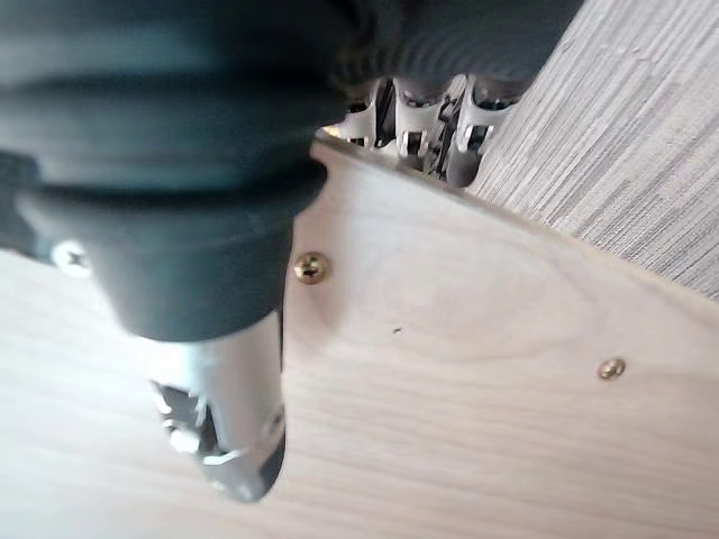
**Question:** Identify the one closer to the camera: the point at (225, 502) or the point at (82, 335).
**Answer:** In this photo, of the point at (225, 502) and the point at (82, 335), the one closer to the camera is the point at (82, 335).

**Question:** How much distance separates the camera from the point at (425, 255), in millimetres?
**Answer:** The distance between the camera and the point at (425, 255) comes out to 115 mm.

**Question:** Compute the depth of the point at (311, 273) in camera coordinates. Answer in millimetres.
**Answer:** The picture puts the point at (311, 273) at a depth of 115 mm.

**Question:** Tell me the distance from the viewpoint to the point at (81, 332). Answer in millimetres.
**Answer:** Seen from the camera, the point at (81, 332) lies at a depth of 121 mm.

